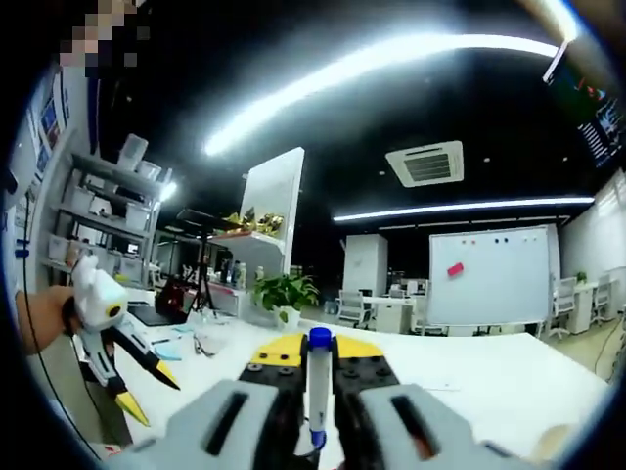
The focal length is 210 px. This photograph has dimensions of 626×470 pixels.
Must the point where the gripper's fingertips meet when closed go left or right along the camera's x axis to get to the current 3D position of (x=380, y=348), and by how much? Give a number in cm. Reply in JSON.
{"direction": "right", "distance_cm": 24.8}

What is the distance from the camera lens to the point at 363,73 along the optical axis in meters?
1.40

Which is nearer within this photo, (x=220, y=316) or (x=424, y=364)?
(x=424, y=364)

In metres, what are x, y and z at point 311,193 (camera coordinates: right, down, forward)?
(-0.205, -0.811, 3.909)

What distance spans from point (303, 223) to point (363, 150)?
3.29 metres

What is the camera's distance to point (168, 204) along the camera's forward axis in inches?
182.33

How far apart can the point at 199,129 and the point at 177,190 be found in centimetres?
246.1

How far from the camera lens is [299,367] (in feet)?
0.22

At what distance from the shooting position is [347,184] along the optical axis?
3448 millimetres

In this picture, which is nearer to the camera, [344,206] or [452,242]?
[452,242]

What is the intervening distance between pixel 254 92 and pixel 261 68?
13.91 inches

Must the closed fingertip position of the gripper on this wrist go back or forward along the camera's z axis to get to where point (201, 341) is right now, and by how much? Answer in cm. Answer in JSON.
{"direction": "forward", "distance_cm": 46.3}

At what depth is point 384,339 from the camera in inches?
36.63

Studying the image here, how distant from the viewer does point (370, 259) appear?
19.541 feet

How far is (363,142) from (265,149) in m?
1.37

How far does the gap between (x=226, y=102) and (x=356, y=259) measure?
5367 millimetres

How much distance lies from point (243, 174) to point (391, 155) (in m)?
2.53

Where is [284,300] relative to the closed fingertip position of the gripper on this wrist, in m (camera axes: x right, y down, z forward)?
(-0.205, 0.273, 0.875)

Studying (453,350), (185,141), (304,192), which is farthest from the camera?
(304,192)

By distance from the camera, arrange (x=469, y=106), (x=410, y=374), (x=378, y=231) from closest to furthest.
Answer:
(x=410, y=374)
(x=469, y=106)
(x=378, y=231)

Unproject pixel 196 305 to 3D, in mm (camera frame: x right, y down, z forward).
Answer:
(-788, 440, 1061)

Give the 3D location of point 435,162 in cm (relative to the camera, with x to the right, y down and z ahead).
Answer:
(142.5, -92.3, 219.3)

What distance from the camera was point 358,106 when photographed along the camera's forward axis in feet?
5.96

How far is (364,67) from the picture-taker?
1.25 m

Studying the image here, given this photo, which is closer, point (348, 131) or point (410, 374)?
point (410, 374)

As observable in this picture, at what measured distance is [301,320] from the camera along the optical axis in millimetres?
1319

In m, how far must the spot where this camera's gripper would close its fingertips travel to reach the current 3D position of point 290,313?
0.98
